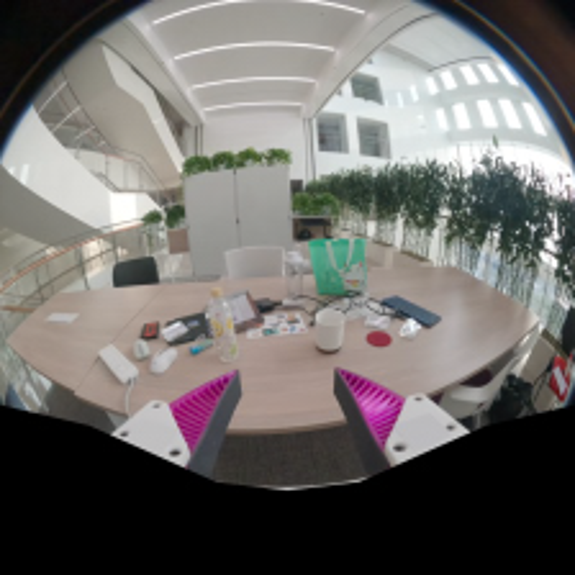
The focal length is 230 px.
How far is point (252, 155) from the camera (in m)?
2.925
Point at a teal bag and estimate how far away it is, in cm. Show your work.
Pixel: (340, 268)
Opposite edges: (314, 266), (365, 266)
Size in the image = 365 - 314 = 51 px
Real size ≈ 23.6 cm
Depth = focal length · real size / size in the image = 230 · 23.6 / 51 = 106.4 cm
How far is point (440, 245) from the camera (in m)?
2.664
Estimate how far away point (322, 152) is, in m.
6.430
